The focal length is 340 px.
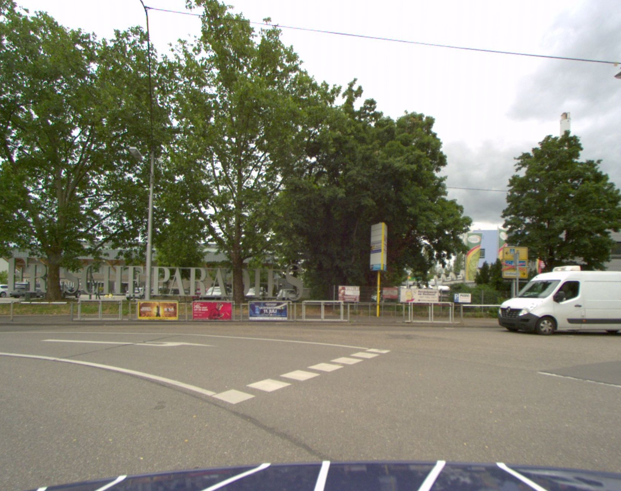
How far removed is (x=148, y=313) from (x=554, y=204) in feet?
83.5

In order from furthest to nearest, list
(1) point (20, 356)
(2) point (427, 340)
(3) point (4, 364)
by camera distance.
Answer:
(2) point (427, 340) → (1) point (20, 356) → (3) point (4, 364)

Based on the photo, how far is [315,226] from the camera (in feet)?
67.2

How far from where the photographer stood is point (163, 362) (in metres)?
7.19

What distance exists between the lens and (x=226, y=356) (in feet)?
25.6

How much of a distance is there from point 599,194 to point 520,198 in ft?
12.9

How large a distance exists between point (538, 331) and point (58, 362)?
14.1 meters

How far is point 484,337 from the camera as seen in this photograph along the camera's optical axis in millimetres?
11445

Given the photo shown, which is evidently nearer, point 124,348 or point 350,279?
point 124,348

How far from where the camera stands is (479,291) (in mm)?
19510

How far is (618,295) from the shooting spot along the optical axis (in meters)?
11.4

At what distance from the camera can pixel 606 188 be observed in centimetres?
1893

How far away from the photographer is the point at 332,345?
363 inches

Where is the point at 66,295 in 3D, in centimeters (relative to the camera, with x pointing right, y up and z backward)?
(-1826, -390, -2630)

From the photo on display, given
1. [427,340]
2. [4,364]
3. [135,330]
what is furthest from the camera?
[135,330]

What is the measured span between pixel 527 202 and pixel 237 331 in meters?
18.1

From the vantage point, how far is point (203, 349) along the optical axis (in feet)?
28.4

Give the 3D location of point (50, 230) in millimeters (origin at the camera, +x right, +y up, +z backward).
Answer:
(-15454, 727, -21487)

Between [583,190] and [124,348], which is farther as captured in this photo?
[583,190]

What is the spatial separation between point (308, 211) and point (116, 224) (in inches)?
627

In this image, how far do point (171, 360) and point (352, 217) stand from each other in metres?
13.6

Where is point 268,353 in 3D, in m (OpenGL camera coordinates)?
(-1.01, -2.67, -8.11)
